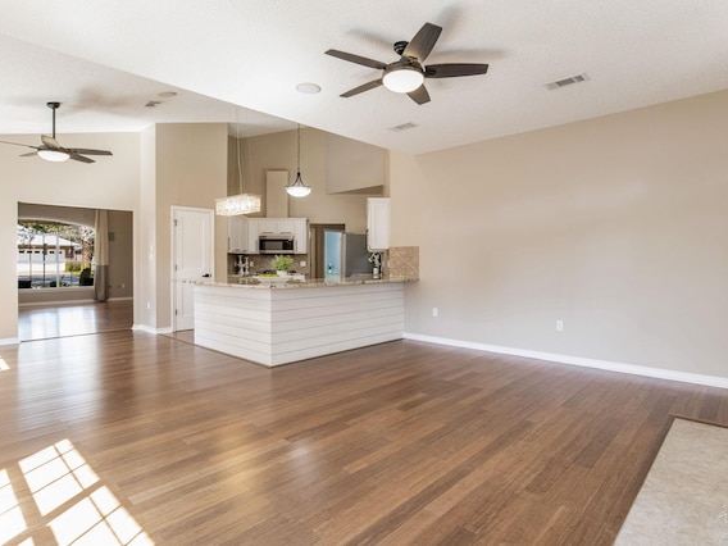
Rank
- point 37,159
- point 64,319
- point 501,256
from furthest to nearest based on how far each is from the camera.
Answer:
point 64,319
point 37,159
point 501,256

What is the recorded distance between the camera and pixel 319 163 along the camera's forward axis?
9.60m

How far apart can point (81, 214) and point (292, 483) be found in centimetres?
1299

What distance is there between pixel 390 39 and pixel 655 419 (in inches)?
138

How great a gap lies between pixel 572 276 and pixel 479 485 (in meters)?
3.35

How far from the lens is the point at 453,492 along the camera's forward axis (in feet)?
6.91

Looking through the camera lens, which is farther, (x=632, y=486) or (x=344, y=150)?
(x=344, y=150)

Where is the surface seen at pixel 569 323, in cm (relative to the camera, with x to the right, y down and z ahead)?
(244, 60, 478)

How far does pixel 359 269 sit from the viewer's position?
926cm

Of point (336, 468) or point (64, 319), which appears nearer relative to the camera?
point (336, 468)

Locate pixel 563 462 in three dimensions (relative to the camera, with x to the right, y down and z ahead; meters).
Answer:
(1.19, 1.13, 2.41)

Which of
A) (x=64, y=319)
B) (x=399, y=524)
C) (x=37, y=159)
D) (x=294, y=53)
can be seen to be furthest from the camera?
(x=64, y=319)

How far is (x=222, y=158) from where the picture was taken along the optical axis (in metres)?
7.93

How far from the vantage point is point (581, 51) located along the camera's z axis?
3.17 meters

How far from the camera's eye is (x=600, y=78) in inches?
143

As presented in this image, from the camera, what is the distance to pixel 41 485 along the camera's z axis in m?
2.25

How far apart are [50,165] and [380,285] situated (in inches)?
214

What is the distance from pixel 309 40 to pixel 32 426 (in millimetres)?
3474

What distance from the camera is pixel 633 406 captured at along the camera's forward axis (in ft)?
10.9

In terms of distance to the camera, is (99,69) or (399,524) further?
(99,69)

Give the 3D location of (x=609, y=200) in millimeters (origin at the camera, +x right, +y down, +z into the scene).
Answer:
(2739, -807, 4475)

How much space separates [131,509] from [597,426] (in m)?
2.96

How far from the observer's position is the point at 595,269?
4577 mm
